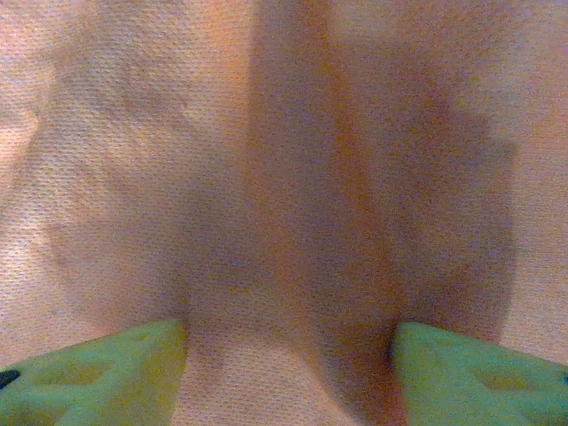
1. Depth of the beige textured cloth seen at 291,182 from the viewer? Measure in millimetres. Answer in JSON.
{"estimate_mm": 93}
